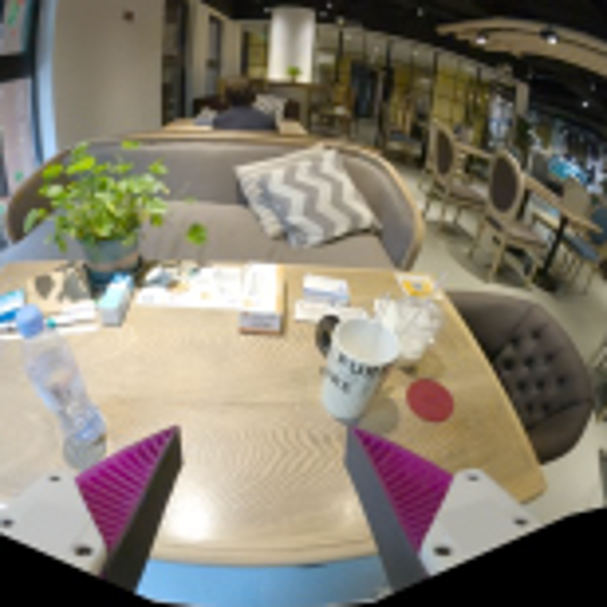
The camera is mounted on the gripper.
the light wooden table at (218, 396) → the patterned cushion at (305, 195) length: 1.06 m
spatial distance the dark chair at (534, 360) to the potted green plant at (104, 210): 1.18 m
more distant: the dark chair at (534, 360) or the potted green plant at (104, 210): The dark chair
